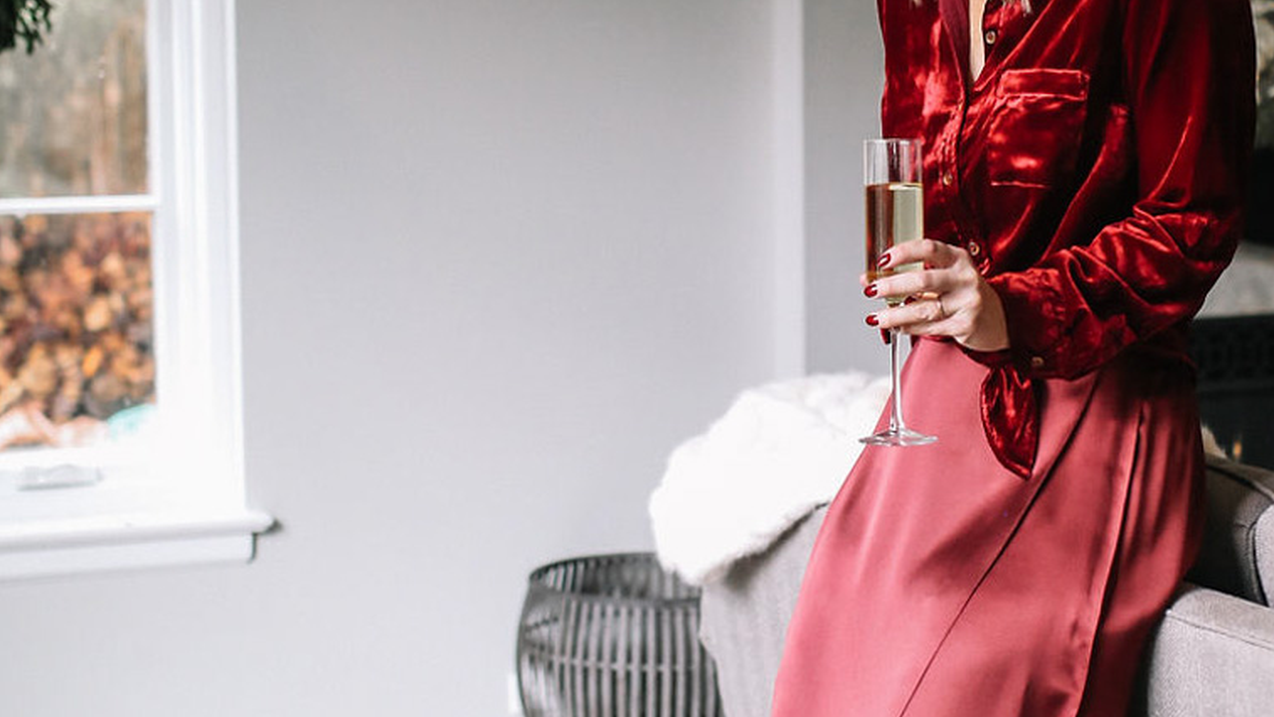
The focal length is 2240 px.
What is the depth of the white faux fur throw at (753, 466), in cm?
286.1
